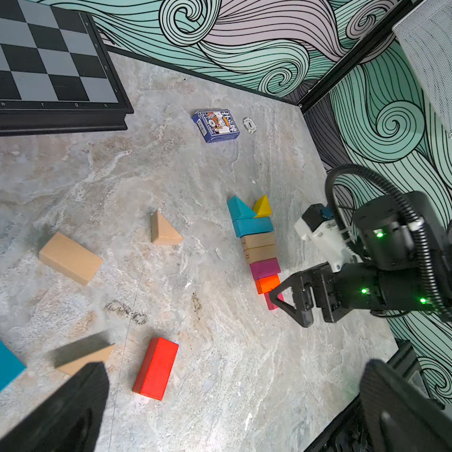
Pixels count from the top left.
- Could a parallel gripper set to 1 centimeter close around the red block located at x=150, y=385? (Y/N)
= N
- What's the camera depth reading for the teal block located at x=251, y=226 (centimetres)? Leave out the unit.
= 50
